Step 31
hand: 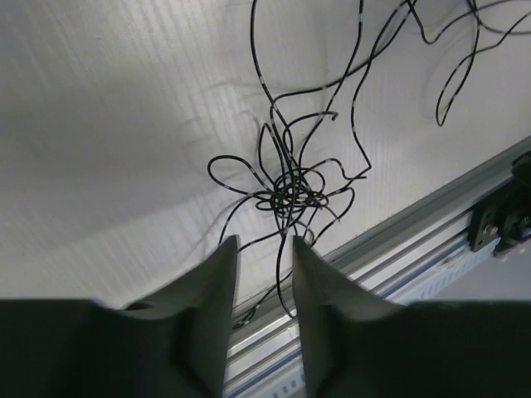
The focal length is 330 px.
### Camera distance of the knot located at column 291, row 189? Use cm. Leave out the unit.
19.0

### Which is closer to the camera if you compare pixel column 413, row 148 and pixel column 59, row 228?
pixel column 59, row 228

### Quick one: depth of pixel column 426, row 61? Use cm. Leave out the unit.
19.8

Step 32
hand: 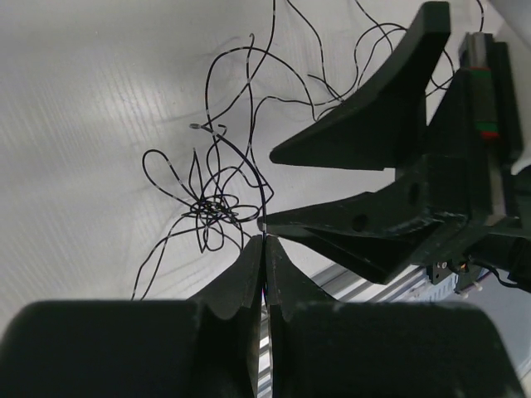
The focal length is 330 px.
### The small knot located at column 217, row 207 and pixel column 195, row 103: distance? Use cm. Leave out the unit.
8.4

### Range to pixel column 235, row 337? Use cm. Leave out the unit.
4.7

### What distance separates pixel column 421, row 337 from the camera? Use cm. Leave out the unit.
3.1

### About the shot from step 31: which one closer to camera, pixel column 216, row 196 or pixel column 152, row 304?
pixel column 152, row 304

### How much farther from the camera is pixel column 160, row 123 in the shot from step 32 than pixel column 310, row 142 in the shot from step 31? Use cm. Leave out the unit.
4.7

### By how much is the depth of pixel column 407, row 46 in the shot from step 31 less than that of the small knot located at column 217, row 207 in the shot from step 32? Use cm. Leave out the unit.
8.5

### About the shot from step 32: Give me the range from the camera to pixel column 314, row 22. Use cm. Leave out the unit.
27.1

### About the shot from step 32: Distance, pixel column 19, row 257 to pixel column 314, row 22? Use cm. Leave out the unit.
28.2

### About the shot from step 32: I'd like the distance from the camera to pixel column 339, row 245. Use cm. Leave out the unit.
17.7

